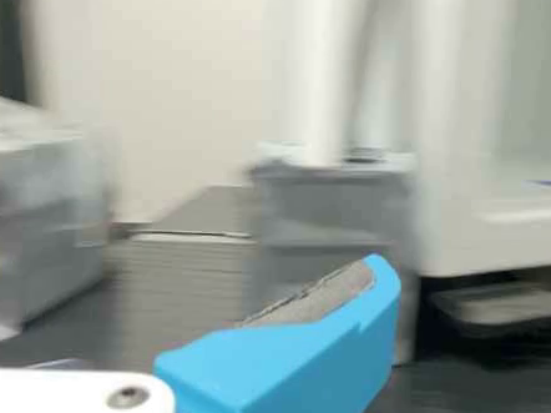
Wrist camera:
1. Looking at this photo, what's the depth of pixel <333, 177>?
0.277 m
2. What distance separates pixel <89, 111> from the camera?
1.139 m
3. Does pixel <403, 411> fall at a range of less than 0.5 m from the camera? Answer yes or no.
yes
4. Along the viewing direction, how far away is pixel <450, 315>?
0.293 m
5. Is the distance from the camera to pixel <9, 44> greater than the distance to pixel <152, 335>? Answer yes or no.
yes
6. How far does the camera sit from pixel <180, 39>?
1.058 m
